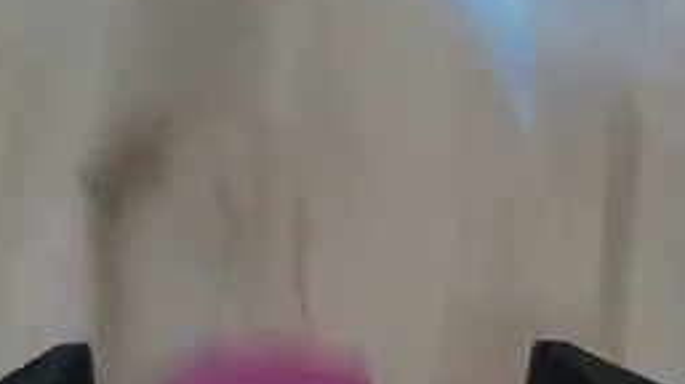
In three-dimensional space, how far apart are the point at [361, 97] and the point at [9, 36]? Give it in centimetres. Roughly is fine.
Close to 9 centimetres.
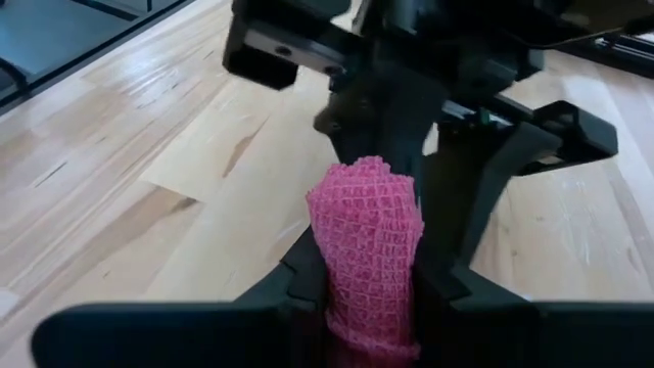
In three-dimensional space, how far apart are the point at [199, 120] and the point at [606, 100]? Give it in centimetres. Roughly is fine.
Close to 41 centimetres.
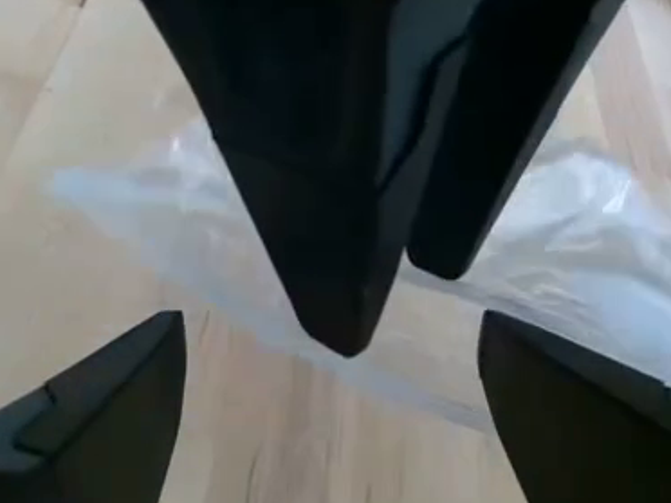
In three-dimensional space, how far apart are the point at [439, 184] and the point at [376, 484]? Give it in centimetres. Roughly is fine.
Close to 11 centimetres.
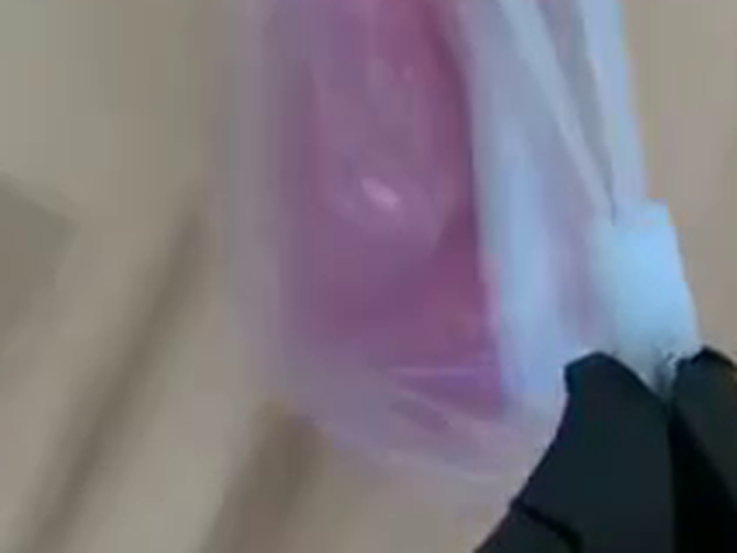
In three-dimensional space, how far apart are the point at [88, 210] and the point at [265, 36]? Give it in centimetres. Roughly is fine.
Close to 6 centimetres.
